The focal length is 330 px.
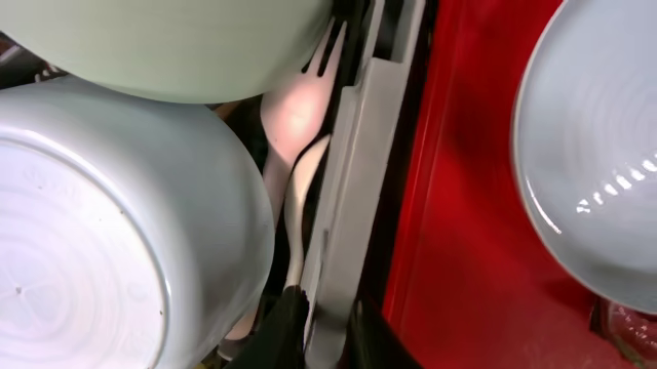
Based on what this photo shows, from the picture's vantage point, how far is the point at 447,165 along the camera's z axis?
0.173 metres

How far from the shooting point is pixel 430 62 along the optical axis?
16.4 cm

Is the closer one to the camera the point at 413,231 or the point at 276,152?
the point at 276,152

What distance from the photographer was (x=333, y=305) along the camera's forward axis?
0.081 meters

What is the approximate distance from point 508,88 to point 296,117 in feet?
0.359

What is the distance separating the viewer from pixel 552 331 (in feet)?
0.608

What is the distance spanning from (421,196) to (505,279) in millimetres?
67

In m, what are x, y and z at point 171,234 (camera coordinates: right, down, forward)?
(-0.039, 0.012, 0.083)

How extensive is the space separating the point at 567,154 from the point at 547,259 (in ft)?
0.189

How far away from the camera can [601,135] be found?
0.552 feet

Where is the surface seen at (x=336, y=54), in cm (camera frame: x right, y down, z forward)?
(0.3, -5.3, 13.5)

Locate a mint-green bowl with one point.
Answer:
(176, 42)

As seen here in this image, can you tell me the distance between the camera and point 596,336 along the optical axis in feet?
0.607

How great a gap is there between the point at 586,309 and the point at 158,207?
220 mm

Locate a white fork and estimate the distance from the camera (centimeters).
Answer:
(296, 109), 13.9 centimeters

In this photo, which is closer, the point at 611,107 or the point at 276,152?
the point at 276,152

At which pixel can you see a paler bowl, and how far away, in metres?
(104, 236), 0.081 metres

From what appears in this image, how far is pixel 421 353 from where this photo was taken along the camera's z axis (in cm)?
18.9

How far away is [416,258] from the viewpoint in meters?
0.181

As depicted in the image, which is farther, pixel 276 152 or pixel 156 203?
pixel 276 152
